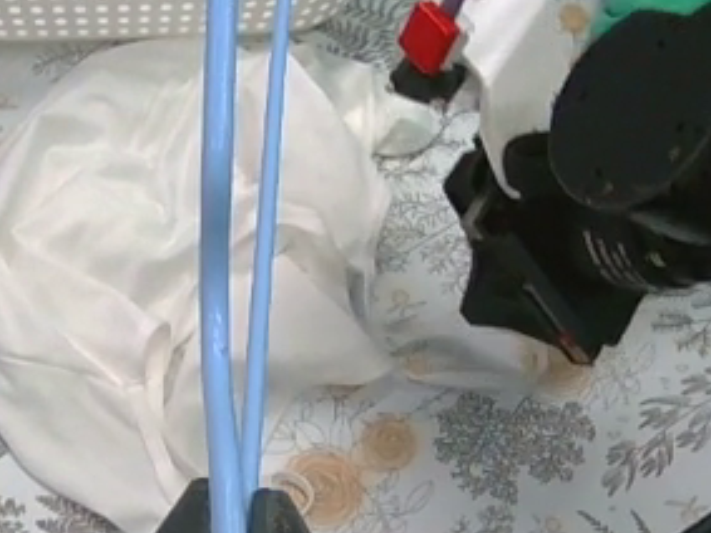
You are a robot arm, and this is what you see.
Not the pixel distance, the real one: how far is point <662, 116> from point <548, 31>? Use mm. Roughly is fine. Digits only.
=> 108
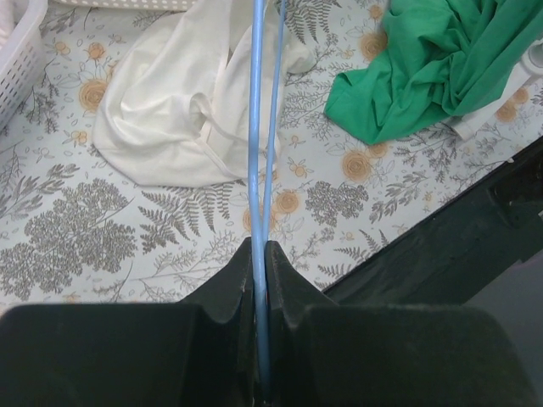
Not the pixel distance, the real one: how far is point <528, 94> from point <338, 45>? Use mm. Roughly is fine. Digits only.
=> 311
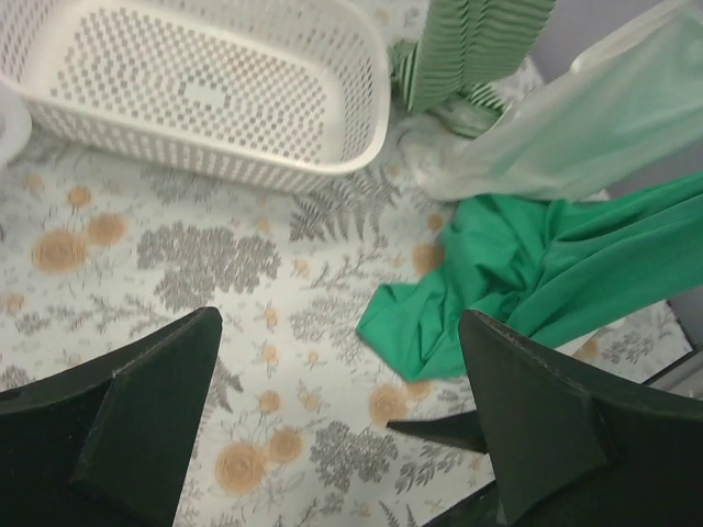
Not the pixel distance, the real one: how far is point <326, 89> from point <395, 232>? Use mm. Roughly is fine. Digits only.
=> 198
